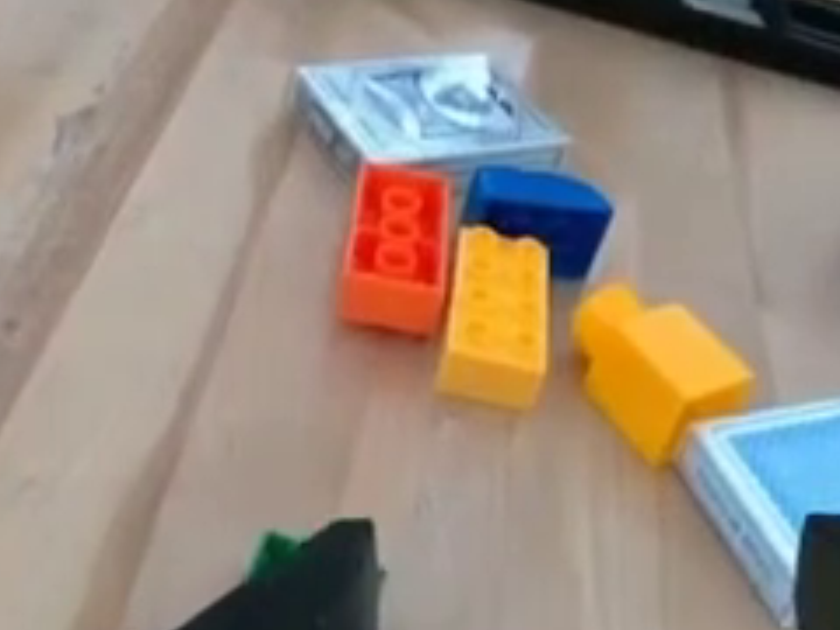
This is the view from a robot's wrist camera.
<question>Would you say the red two-stud plastic brick at (404, 201) is narrower than 5 centimeters? (Y/N)</question>
<answer>Y</answer>
<question>right or left: where does the small blue brick at (533, 204) have to go to get to the red two-stud plastic brick at (404, 201)?</question>
<answer>left</answer>
